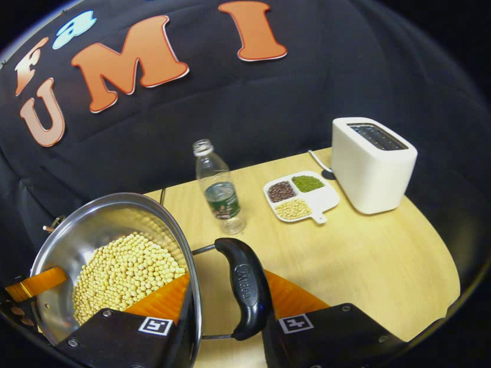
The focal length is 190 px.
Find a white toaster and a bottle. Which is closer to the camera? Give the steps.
White toaster: at (374, 156), depth ≈ 23.5 cm
Bottle: at (212, 170), depth ≈ 30.5 cm
Depths: 23.5 < 30.5
Answer: white toaster
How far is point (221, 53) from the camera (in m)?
0.420
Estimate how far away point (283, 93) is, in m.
0.514
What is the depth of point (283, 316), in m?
0.068
